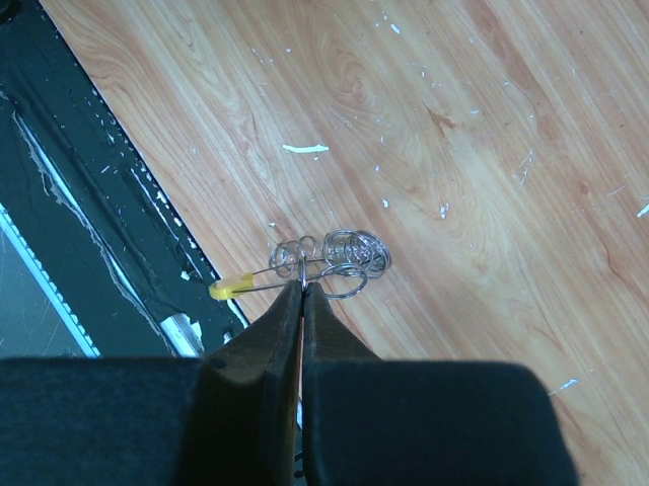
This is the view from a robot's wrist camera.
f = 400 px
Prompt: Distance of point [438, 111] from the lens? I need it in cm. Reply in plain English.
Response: The distance between the lens and point [438, 111] is 28 cm.

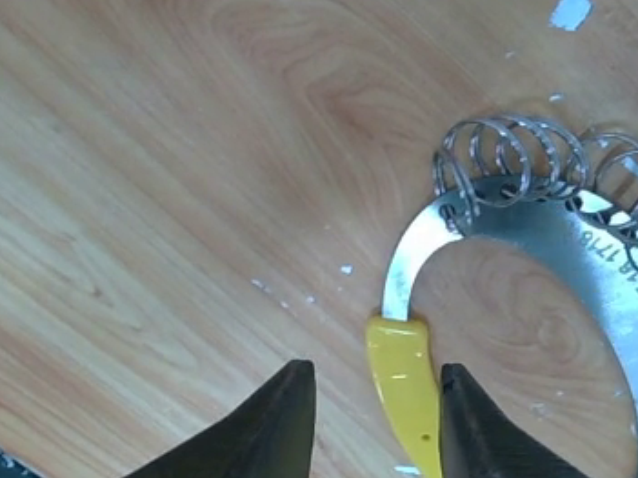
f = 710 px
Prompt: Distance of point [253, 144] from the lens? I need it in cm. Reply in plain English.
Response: The distance between the lens and point [253, 144] is 18 cm.

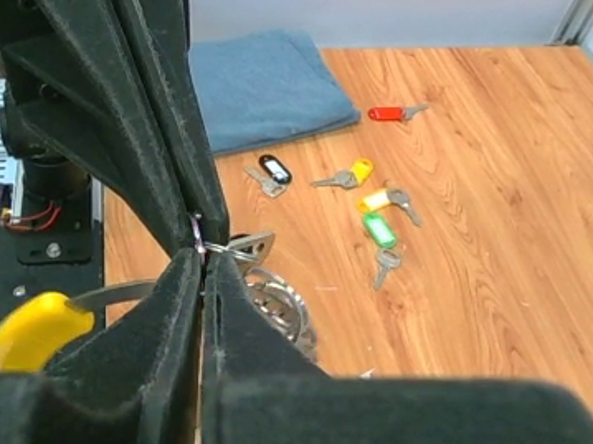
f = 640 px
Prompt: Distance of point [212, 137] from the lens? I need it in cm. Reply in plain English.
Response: The distance between the lens and point [212, 137] is 72 cm.

